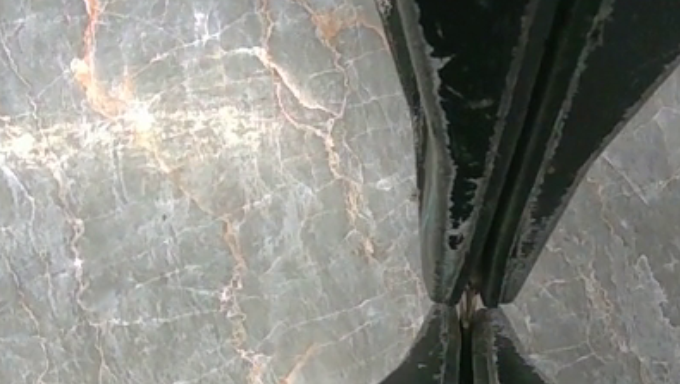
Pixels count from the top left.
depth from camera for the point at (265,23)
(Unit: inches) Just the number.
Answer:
11.7
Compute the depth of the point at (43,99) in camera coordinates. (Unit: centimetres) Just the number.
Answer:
29.8
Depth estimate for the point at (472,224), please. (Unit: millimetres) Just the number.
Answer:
99
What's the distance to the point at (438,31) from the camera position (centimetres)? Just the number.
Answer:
7.2
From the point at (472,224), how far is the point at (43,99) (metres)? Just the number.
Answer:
0.237
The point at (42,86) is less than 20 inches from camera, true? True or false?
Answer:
true
